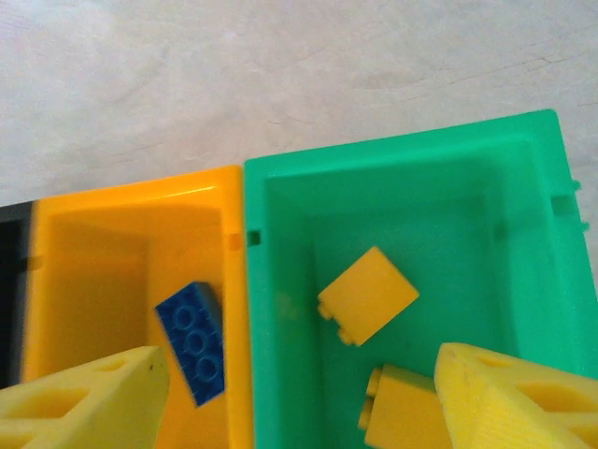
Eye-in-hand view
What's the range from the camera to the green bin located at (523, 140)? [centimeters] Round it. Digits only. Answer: 13
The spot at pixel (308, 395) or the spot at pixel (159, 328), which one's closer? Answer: spot at pixel (308, 395)
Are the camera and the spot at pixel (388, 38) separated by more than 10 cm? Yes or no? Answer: yes
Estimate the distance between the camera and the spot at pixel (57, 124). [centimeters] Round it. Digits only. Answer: 31
